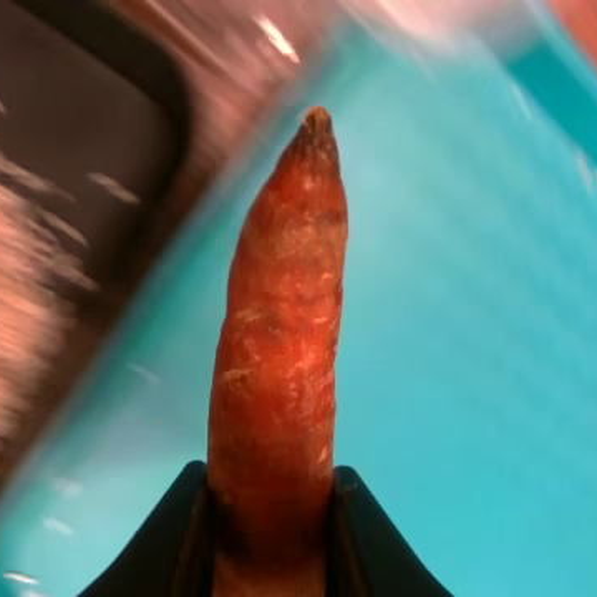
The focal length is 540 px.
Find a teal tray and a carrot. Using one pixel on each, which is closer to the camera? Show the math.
Teal tray: at (569, 354), depth ~ 23.3 cm
Carrot: at (271, 458), depth ~ 8.0 cm
Depths: 8.0 < 23.3
Closer: carrot
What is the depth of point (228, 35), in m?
0.166
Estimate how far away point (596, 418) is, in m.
0.248
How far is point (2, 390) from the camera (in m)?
0.181
